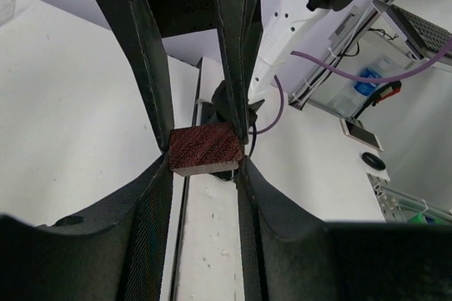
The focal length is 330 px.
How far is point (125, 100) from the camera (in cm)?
65.2
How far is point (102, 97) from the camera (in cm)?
63.0
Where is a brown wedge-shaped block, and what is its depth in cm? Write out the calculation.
Pixel: (204, 149)
Edges: (169, 154), (239, 145)
Apparent span = sqrt((239 - 169)^2 + (154 - 145)^2) = 71 px
Actual span: about 3.0 cm
Distance from the camera = focal length * actual span / apparent span = 330 * 3.0 / 71 = 13.9 cm
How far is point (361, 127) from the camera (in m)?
1.106
